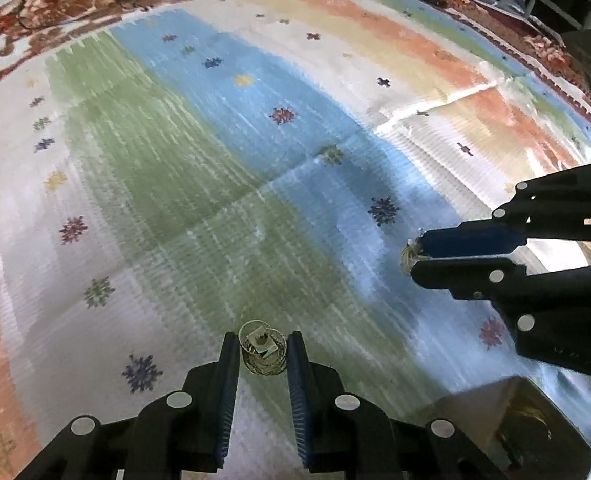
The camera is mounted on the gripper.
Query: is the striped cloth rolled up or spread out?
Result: spread out
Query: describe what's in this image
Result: Two black grippers, each with a small shiny ring-like item at its fingertips, are over a striped cloth with little flower motifs, with part of a box at the lower right.
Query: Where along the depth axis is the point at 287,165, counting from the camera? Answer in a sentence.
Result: From the lens, the point at 287,165 is about 232 millimeters away.
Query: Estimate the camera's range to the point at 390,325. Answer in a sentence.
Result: The distance between the lens and the point at 390,325 is 183 millimeters.
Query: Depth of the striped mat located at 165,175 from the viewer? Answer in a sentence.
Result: In this image, the depth of the striped mat located at 165,175 is roughly 216 millimeters.
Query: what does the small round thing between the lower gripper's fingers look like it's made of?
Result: It looks like shiny gold- or silver-toned metal.
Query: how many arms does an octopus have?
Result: eight
